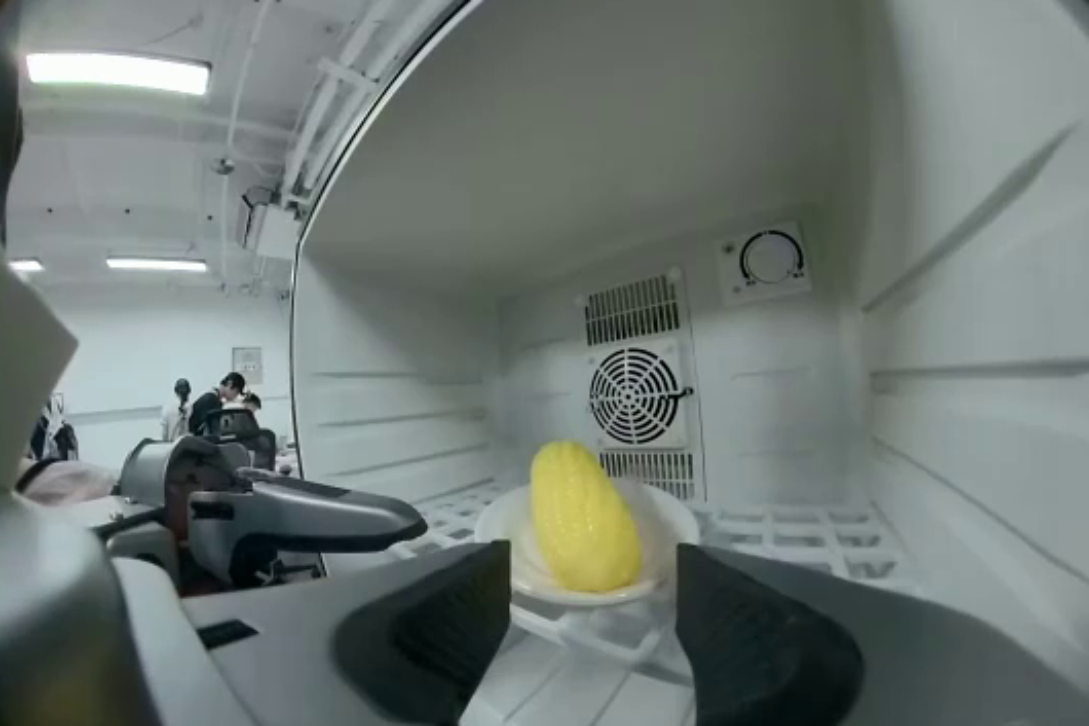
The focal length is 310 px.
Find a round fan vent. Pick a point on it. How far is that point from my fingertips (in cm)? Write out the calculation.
Where the fingertips would meet: at (568, 535), depth ~ 10.7 cm
Round fan vent: at (635, 393), depth ~ 25.7 cm
Forward = object depth - fingertip depth = 25.7 - 10.7 = 15.0 cm
Right of the fingertips ~ 4.7 cm
Down from the fingertips ~ -4.9 cm
Total distance = sqrt(forward**2 + right**2 + down**2) = sqrt(15.0**2 + 4.7**2 + (-4.9)**2) = 16.5 cm
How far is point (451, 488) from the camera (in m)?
0.295
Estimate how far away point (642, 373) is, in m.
0.254
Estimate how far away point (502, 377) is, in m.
0.353
